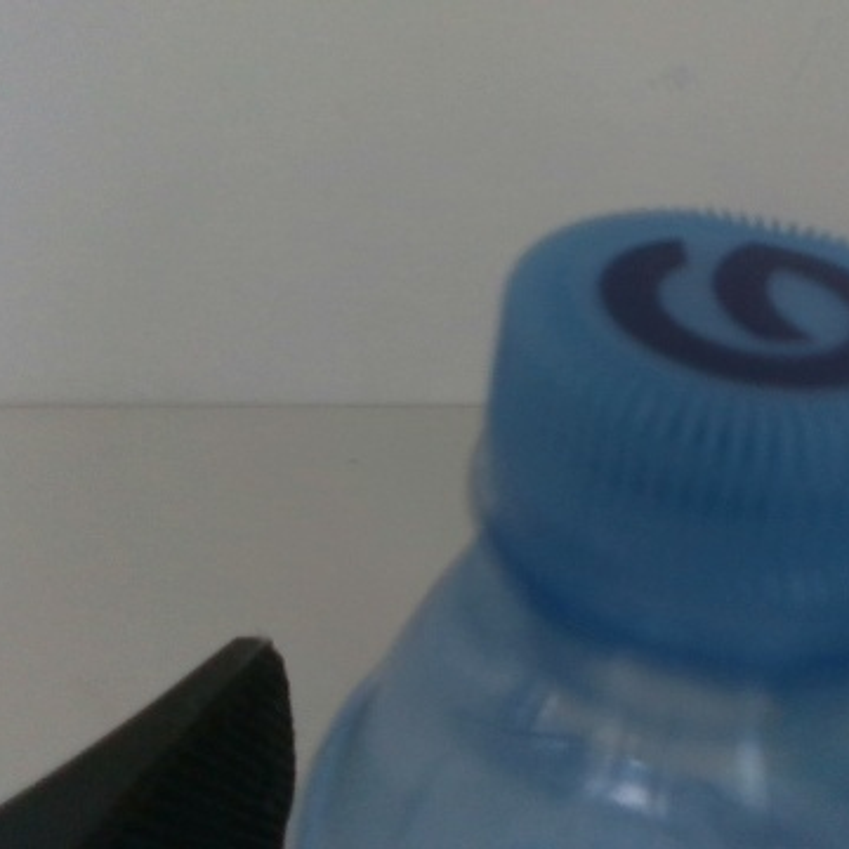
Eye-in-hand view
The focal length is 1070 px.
- Along the tool's pointing axis, how far past the tip is the blue-capped bottle located at 642,685?
a: 9.0 centimeters b: 13.3 centimeters c: 6.0 centimeters d: 19.8 centimeters
- b
- Give me the side offset to the blue-capped bottle located at 642,685, measured from the fingertips. Give it in cm.
- 1.5 centimeters to the right.
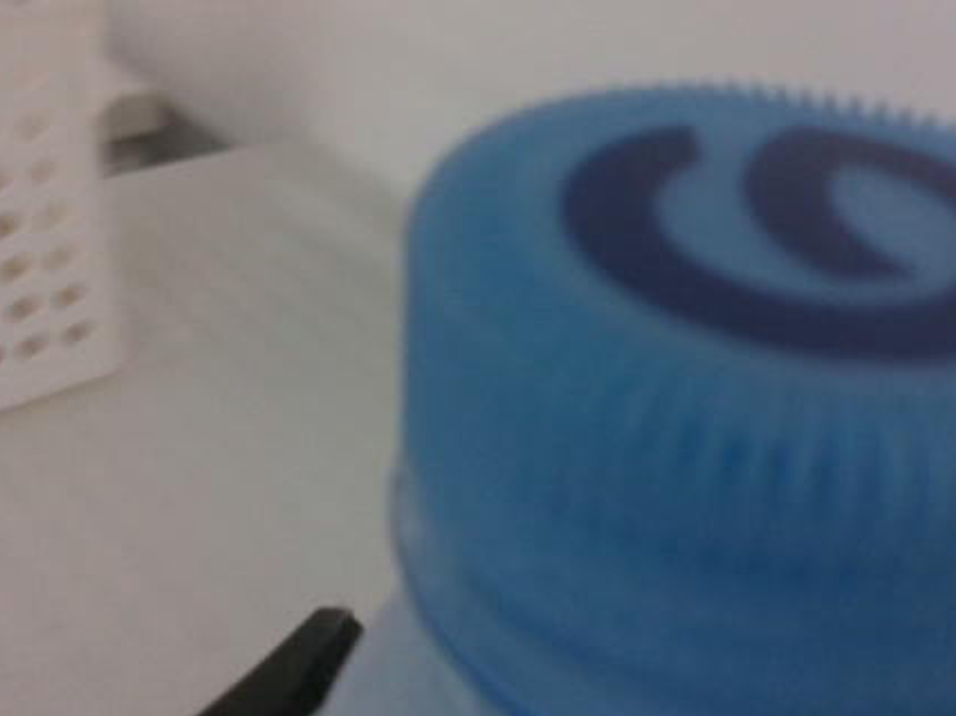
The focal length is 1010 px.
- Along the tool's pointing axis, how far past the tip is the blue-capped bottle located at 903,438?
a: 17.6 centimeters b: 27.0 centimeters
- b
- Give me the side offset to the blue-capped bottle located at 903,438, measured from the fingertips.
a: 13.0 centimeters to the left b: 13.0 centimeters to the right
- b
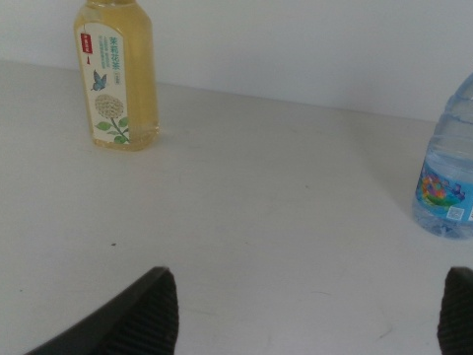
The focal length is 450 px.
- Along the tool's pointing axis, how far past the tip is the bottle located at 471,142?
a: 14.4 centimeters b: 24.4 centimeters c: 41.5 centimeters
- b
- Give me the side offset to the bottle located at 471,142, measured from the fingertips.
a: 13.8 centimeters to the right b: 13.8 centimeters to the left
- a
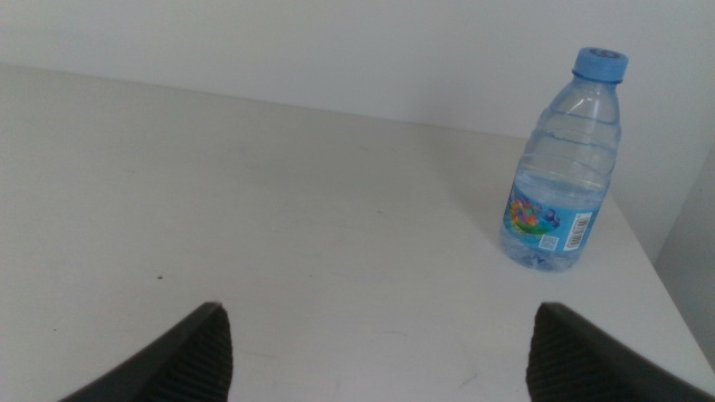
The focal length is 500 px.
- Along the tool's pointing axis, how far past the tip is the bottle located at 562,178?
a: 12.0 centimeters b: 24.4 centimeters
- b
- Give me the side offset to the bottle located at 562,178, measured from the fingertips.
a: 13.8 centimeters to the right b: 13.8 centimeters to the left
- a
